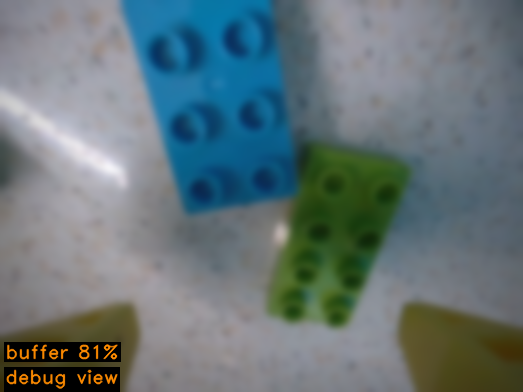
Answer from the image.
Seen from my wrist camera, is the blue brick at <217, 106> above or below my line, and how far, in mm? up: 58 millimeters
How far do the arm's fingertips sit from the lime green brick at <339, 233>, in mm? 34 millimeters
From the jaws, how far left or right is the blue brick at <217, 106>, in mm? left: 12 millimeters
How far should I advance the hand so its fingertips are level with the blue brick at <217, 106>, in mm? 9 millimeters
